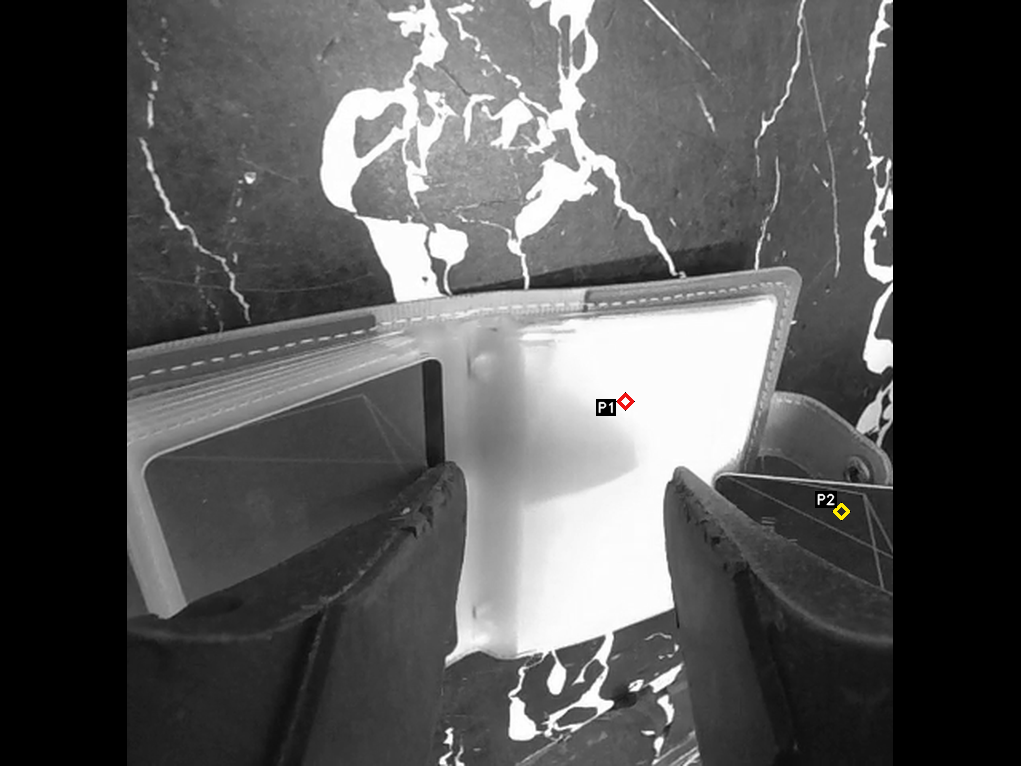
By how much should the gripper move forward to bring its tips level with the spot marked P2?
0.7 cm

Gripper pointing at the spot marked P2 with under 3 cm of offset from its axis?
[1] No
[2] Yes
1

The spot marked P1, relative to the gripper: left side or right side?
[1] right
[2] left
1

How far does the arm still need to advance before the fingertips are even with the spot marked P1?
1.4 cm

